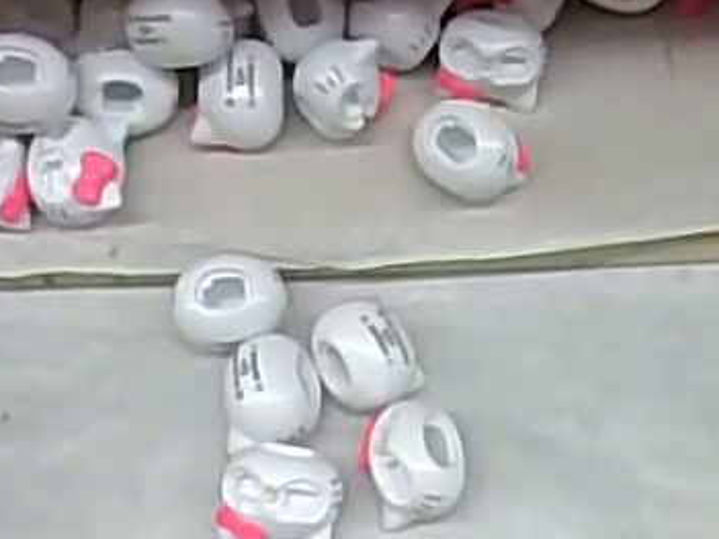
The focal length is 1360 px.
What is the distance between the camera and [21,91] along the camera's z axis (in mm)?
312

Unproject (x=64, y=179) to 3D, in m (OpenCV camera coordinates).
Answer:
(-0.067, -0.021, 0.316)

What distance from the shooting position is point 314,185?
328 mm

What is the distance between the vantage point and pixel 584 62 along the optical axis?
344 mm

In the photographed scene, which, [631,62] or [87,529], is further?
[631,62]

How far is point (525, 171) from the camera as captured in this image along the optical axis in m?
0.321

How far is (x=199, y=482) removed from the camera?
0.308m

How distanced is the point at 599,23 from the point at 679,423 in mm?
107

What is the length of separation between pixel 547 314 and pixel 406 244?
0.125 feet

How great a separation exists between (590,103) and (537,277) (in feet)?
0.151

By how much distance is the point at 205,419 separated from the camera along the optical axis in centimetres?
31.6

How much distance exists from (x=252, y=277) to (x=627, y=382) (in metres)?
0.090

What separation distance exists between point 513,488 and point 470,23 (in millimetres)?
112

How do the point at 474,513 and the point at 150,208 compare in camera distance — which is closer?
the point at 474,513

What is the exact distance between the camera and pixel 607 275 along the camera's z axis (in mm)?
331

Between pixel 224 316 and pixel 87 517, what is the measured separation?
0.054 metres

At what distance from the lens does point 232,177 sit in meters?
0.330

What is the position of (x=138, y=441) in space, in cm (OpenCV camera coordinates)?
(-5.1, 3.9, 31.6)

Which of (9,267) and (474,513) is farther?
(9,267)

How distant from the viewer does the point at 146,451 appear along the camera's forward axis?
0.314 metres

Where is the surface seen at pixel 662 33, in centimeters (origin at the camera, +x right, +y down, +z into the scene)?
(7.8, -6.0, 34.7)
